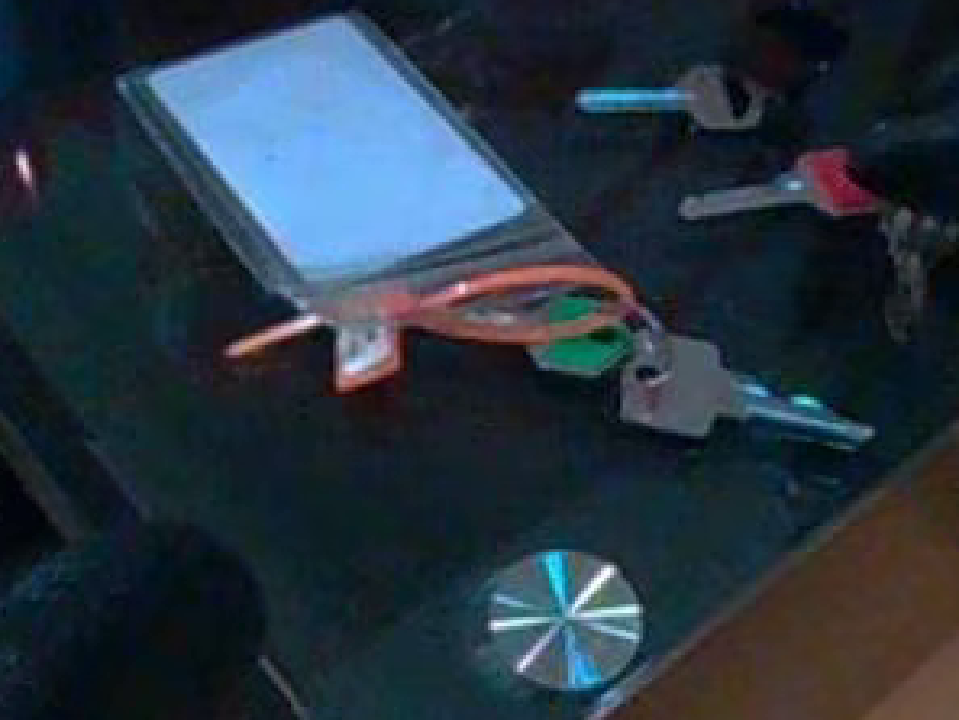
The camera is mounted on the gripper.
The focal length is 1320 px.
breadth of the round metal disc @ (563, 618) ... 33 millimetres
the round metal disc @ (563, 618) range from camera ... 261 millimetres
